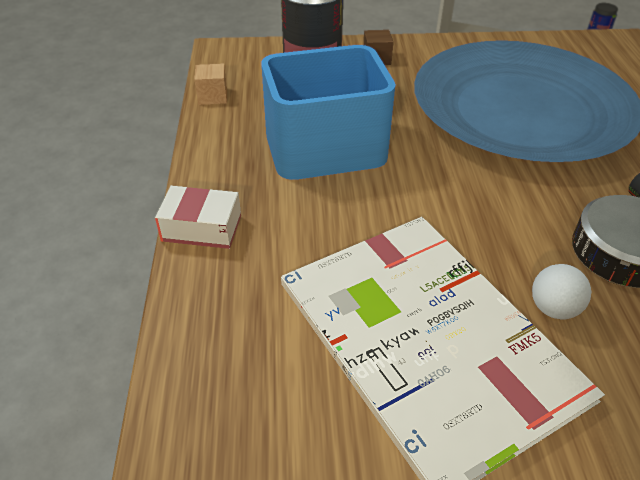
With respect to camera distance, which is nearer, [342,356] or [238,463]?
[238,463]

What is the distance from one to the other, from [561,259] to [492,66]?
313mm

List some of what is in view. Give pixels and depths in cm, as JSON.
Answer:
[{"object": "box", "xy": [199, 217], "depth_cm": 52.0}]

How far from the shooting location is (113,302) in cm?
129.4

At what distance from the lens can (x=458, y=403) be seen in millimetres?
418

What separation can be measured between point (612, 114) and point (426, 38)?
26.6cm

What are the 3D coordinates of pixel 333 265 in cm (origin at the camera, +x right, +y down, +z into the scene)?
(1.1, 2.1, 50.8)

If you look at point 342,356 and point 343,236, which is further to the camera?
point 343,236

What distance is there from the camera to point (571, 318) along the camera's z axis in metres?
0.483

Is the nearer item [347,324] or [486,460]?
[486,460]

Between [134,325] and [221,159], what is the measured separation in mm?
733

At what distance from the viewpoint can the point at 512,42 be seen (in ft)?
2.481

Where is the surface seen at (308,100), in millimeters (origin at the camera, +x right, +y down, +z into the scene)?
(-10, -125, 548)

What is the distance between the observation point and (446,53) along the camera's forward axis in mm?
737

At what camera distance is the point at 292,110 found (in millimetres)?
547

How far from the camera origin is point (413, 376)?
0.433 metres

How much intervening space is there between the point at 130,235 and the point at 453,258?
1.079 m

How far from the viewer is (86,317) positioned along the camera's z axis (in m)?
1.266
